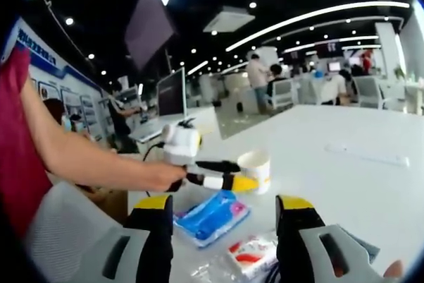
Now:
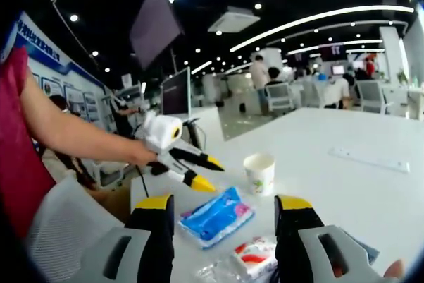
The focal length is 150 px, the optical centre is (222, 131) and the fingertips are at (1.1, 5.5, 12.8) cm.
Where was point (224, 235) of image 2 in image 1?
[220, 234]
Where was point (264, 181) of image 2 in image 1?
[259, 178]
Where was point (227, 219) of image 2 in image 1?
[223, 218]
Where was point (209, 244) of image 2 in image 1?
[204, 244]
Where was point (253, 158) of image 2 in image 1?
[248, 156]
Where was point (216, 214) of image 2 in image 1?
[212, 213]
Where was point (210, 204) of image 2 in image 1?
[204, 203]
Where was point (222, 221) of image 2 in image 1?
[218, 221]
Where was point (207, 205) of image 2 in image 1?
[202, 205]
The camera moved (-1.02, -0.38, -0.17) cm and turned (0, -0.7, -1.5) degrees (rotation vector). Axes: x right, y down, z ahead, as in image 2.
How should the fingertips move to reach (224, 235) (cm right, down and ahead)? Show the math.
Match in image 1: (220, 234)
Lens distortion: too large to triangulate
Estimated depth ≈ 22.3 cm
Right of the camera ≈ 0.5 cm
Down from the camera ≈ 18.8 cm
From the fingertips = (right, down, depth) - fingertips = (0.5, 18.8, 22.3) - (1.1, 5.5, 12.8) = (-0.6, 13.3, 9.5) cm
Between the fingers? no
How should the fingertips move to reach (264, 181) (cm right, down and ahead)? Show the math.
Match in image 1: (259, 178)
Lens distortion: small
Without the rotation = (259, 178) rotated by (0, 0.7, 1.5) degrees = (260, 179)
Shift in x = 260 - 264 = -4 px, too small to triangulate
Estimated depth ≈ 29.4 cm
Right of the camera ≈ 8.9 cm
Down from the camera ≈ 10.5 cm
From the fingertips = (right, down, depth) - fingertips = (8.9, 10.5, 29.4) - (1.1, 5.5, 12.8) = (7.8, 5.0, 16.6) cm
Between the fingers? no
